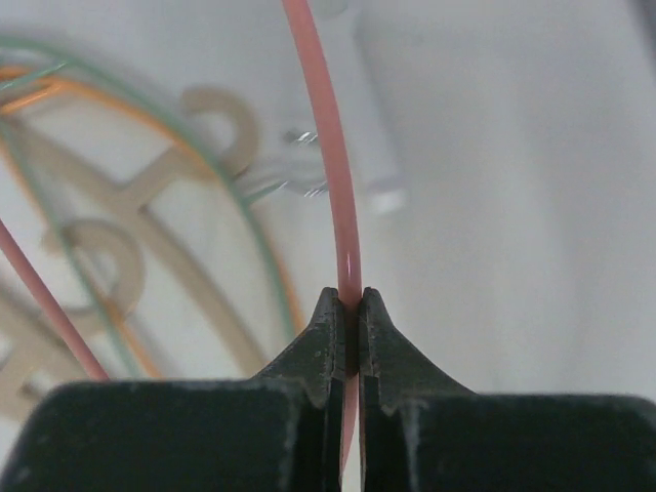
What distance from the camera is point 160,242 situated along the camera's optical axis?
1.075 ft

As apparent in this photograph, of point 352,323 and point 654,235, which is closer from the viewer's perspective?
point 352,323

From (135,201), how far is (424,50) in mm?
283

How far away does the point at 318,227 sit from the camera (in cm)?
34.6

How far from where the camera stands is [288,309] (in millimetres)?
327

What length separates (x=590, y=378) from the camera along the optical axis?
0.34 metres

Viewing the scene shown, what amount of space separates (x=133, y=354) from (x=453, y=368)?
0.750ft

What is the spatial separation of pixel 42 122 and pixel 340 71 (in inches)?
9.07

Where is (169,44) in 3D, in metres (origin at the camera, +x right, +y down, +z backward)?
(-0.130, -0.166, -0.372)

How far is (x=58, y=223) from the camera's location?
12.68 inches

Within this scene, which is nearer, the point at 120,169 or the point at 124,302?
the point at 124,302

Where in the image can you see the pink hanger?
(331, 154)

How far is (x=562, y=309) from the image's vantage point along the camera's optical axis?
35.4cm

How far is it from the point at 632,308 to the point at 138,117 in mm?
438

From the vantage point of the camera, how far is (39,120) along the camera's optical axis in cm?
34.1

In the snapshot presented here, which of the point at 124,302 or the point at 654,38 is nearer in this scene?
the point at 124,302

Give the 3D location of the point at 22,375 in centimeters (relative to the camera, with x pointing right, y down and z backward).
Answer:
(-19.5, 8.3, -29.3)

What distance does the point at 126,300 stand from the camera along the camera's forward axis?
1.029ft
